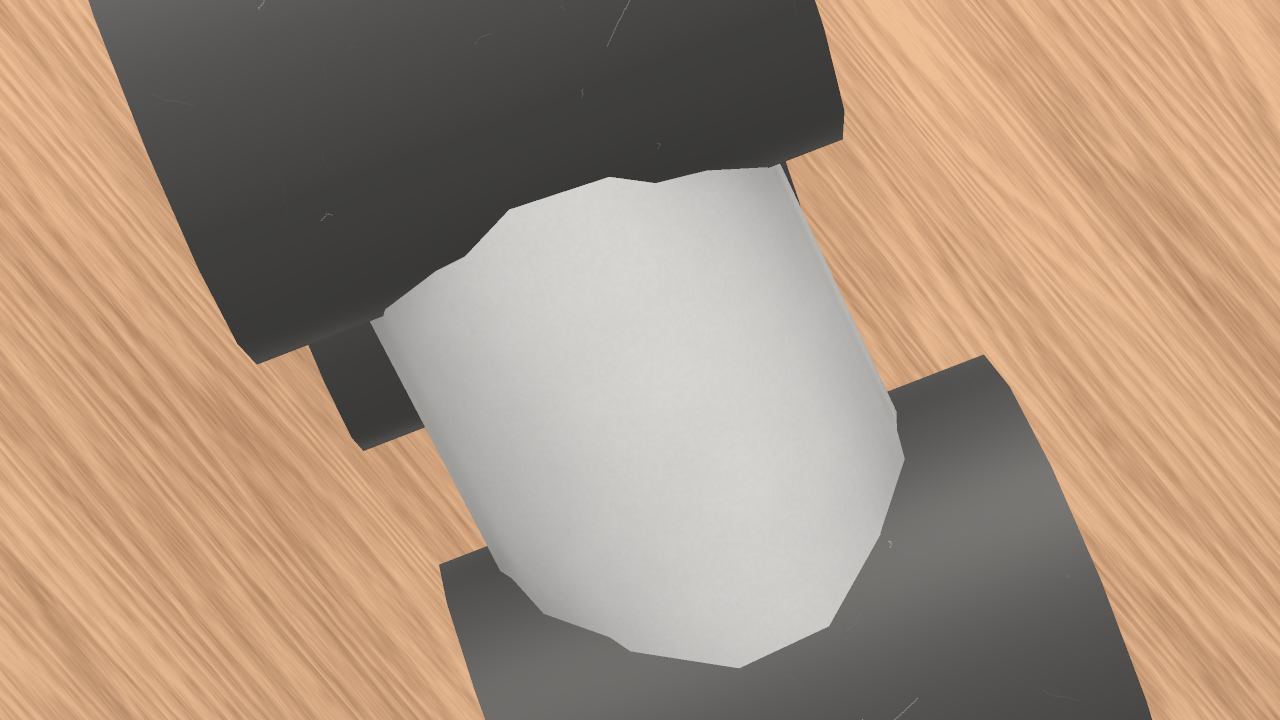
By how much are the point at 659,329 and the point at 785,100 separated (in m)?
0.041

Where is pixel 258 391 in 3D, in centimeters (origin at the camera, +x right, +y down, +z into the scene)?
(-9.4, 0.8, 90.6)

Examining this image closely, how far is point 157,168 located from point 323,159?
0.079 feet

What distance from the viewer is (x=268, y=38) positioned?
1.744 feet

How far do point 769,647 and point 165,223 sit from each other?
35.7 centimetres

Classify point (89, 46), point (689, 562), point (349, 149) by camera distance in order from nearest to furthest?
point (349, 149) < point (689, 562) < point (89, 46)

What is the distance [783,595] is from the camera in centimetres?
58.1

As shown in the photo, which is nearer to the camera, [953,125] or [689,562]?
[689,562]

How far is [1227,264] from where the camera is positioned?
36.01 inches

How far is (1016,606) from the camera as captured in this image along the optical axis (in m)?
0.581

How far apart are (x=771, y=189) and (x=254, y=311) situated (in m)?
0.085

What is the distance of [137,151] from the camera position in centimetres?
90.1

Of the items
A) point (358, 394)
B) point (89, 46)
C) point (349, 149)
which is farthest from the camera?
point (89, 46)

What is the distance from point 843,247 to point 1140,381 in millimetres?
82

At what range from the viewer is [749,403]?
57.2 centimetres

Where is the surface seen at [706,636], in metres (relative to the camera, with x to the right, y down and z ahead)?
(0.011, 0.044, 0.581)

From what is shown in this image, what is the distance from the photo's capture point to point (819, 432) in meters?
0.580

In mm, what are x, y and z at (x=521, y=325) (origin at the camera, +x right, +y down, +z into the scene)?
(-18, -5, 563)

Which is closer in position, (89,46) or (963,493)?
(963,493)

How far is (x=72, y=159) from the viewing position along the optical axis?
0.901 meters

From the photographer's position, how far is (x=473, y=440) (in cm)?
58.0

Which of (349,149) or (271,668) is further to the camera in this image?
(271,668)

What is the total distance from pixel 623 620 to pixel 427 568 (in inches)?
13.04
